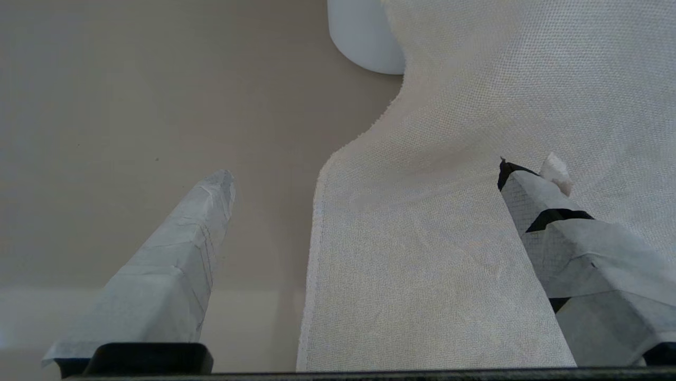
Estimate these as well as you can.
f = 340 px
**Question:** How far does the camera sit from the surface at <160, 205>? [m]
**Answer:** 0.335 m.

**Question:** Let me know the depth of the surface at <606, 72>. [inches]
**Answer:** 8.3 in.

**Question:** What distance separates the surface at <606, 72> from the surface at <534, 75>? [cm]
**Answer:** 4.7 cm.

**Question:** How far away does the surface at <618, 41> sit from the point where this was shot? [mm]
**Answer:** 200 mm.

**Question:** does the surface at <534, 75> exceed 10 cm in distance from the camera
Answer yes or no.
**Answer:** Yes.

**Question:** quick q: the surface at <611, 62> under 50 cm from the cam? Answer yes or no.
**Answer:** Yes.

